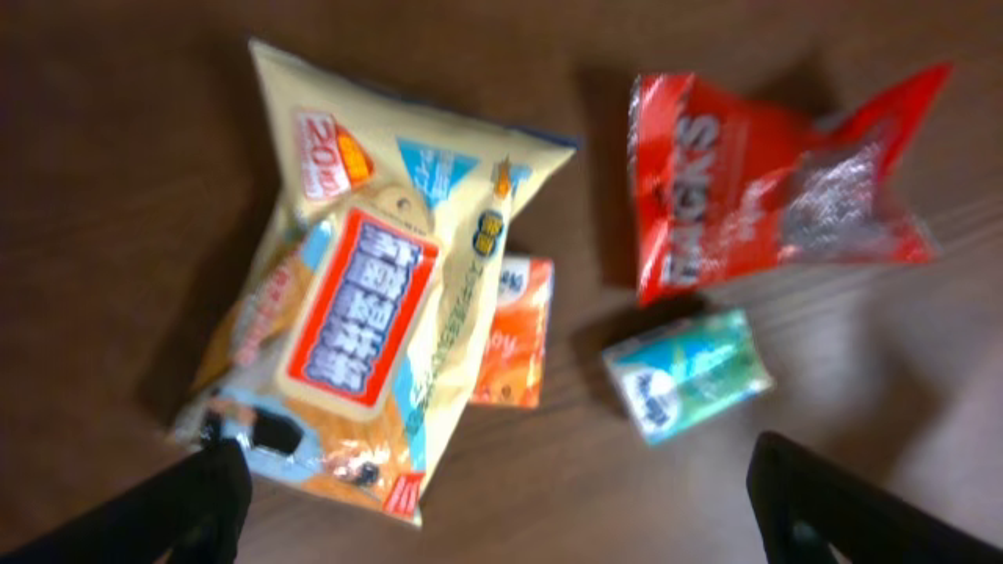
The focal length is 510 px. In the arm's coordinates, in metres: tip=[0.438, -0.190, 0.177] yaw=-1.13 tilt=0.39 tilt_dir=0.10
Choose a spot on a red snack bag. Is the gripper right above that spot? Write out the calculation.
Red snack bag: pixel (764, 195)
Where the gripper would land: (460, 330)
Gap right in the image ≈ 0.144 m
Gap up in the image ≈ 0.063 m
Image right, in the arm's axes = (cos(yaw), sin(yaw)) = (cos(-1.13), sin(-1.13)) = (0.427, -0.904)
Image up, in the arm's axes = (-sin(yaw), cos(yaw)) = (0.904, 0.427)
Move = gap right × image right + gap up × image up = 0.144 × (0.427, -0.904) + 0.063 × (0.904, 0.427) = (0.118, -0.103) m
New position = tip + move = (0.438, -0.190) + (0.118, -0.103) = (0.556, -0.293) m
Length of the move = √(0.118² + (-0.103)²) = 0.157 m
Lined up (within 0.02 m)? 0.157 ≥ 0.02, so no
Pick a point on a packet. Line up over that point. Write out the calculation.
Packet: pixel (336, 381)
Where the gripper would land: (460, 330)
Gap right in the image ≈ -0.056 m
Gap up in the image ≈ -0.025 m
Image right, in the arm's axes = (cos(yaw), sin(yaw)) = (cos(-1.13), sin(-1.13)) = (0.427, -0.904)
Image up, in the arm's axes = (-sin(yaw), cos(yaw)) = (0.904, 0.427)
Move = gap right × image right + gap up × image up = -0.056 × (0.427, -0.904) + (-0.025) × (0.904, 0.427) = (-0.047, 0.040) m
New position = tip + move = (0.438, -0.190) + (-0.047, 0.040) = (0.391, -0.150) m
Length of the move = √((-0.047)² + 0.040²) = 0.062 m
Lined up before the move (within 0.02 m)? 0.062 ≥ 0.02, so no
